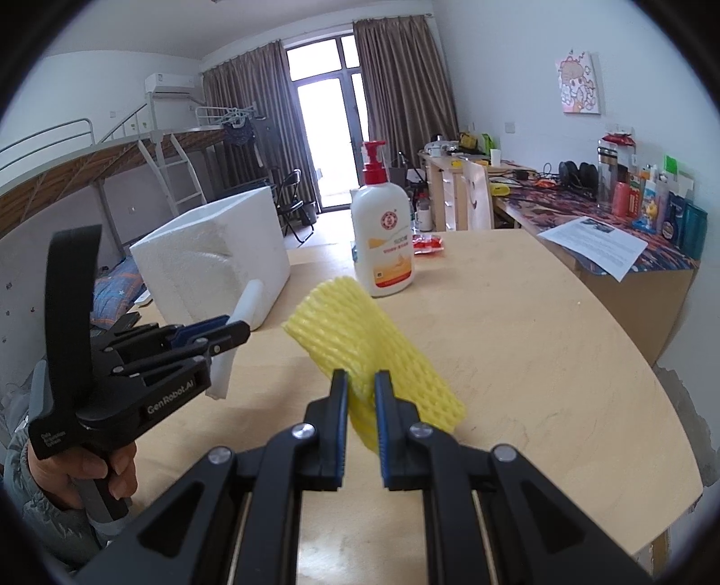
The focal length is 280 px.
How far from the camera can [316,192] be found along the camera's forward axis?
356.5cm

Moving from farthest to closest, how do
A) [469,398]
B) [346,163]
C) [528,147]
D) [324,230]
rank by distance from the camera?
[346,163]
[324,230]
[528,147]
[469,398]

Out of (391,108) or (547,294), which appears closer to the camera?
(547,294)

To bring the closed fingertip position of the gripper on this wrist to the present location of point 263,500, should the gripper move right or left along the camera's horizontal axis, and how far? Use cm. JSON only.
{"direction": "left", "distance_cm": 2.3}

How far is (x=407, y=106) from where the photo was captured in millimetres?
2723

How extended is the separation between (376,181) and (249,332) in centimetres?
21.8

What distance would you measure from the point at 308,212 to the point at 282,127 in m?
1.295

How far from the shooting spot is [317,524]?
0.476 ft

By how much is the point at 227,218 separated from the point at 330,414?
0.282 meters

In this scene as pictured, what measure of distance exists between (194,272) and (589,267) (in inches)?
23.95

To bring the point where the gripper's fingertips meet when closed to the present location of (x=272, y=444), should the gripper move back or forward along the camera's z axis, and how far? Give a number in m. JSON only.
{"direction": "back", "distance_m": 0.061}

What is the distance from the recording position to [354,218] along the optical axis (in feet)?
1.038

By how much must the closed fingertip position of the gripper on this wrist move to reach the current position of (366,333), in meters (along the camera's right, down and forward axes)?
(0.002, -0.023, 0.010)

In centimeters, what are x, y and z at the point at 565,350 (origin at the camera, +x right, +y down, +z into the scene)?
(21.6, 4.6, 23.0)

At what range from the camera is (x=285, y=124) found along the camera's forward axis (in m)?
2.973

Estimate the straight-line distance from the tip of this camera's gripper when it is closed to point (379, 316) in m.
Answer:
0.039

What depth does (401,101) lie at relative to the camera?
2.695 metres

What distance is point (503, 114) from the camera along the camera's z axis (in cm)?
148.3

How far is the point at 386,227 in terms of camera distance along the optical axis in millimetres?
317

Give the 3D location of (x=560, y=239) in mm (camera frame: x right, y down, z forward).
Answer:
(405, -137, 441)

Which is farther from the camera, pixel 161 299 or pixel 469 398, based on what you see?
pixel 161 299

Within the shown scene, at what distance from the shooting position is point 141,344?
0.152 m

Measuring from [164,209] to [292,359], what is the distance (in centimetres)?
332.2

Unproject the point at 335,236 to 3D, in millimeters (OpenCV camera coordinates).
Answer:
(-261, -750, 2860)

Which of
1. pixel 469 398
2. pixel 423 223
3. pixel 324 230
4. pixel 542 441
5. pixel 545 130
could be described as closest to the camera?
pixel 542 441

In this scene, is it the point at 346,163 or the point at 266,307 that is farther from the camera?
the point at 346,163

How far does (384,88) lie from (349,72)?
1.909ft
